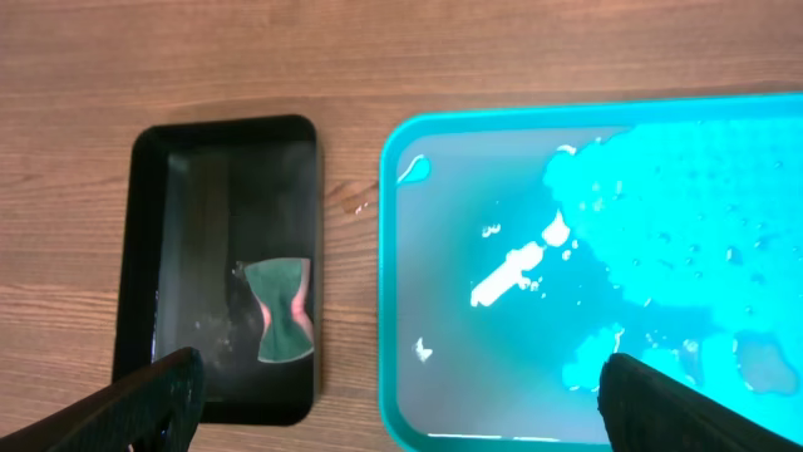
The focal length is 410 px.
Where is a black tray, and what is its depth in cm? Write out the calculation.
Position in the image: (164, 251)
Edge pixels: (216, 423), (220, 120)
Apparent size = sqrt((220 - 216)^2 + (423 - 120)^2) = 303 px
Actual size: about 27.4 cm
Distance = focal length * actual size / apparent size = 410 * 27.4 / 303 = 37.1 cm
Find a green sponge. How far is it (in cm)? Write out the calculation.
Position in the image: (279, 312)
Edge pixels: (274, 259), (293, 360)
Apparent size = sqrt((293 - 274)^2 + (360 - 259)^2) = 103 px
Actual size: about 8.9 cm
Distance = focal length * actual size / apparent size = 410 * 8.9 / 103 = 35.4 cm
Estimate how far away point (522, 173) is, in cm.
37.6
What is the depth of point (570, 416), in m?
0.339
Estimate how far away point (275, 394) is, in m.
0.373
